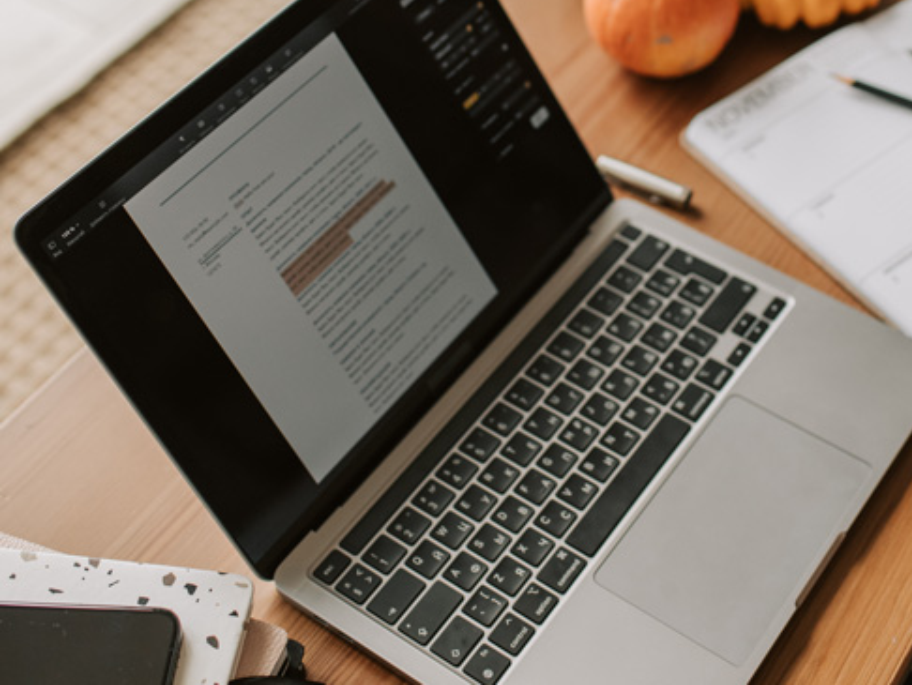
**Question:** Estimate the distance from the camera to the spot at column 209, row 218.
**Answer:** Depth: 81.4 cm.

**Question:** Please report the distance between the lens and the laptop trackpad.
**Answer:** I'd estimate 86.1 cm.

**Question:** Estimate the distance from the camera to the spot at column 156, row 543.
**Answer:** Looks like 89.9 cm.

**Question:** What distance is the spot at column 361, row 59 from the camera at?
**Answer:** Approximately 86.2 cm.

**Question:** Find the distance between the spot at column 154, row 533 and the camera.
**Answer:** That's 90.2 cm.

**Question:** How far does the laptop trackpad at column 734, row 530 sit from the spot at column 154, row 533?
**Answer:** They're about 31.7 cm apart.

